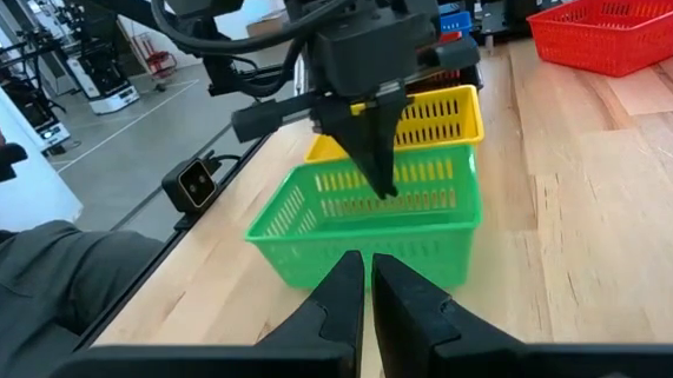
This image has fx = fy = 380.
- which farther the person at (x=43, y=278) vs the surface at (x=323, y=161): The person at (x=43, y=278).
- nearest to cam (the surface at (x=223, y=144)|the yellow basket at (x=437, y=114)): The yellow basket at (x=437, y=114).
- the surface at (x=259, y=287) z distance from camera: 0.308m.
